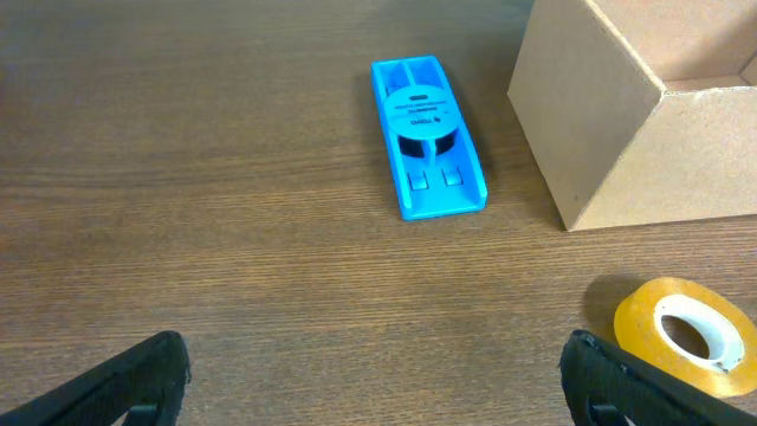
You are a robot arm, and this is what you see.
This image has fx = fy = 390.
Looking at the gripper, is the box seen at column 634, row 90 off to its left or its right?
Right.
how far is the box off the gripper line vertically in the hand cam
Up: 4.8 cm.
